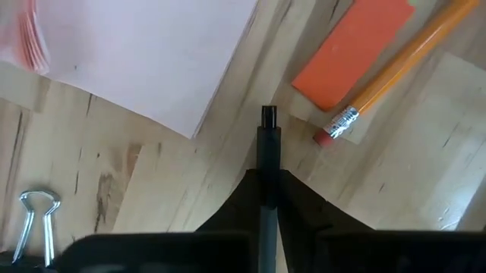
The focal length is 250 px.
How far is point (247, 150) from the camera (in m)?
0.11
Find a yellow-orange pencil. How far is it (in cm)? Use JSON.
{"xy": [451, 15], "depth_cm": 9.4}
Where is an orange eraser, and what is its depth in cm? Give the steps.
Position in the image: (370, 23)
Endpoints: (333, 31), (373, 61)
Span in the image = √((373 − 333)² + (61 − 31)²) = 50 px
Actual span ≈ 2.0 cm
Distance from the camera = focal length × actual span / span in the image = 250 × 2.0 / 50 = 10.0 cm
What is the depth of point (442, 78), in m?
0.10
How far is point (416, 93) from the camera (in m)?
0.10
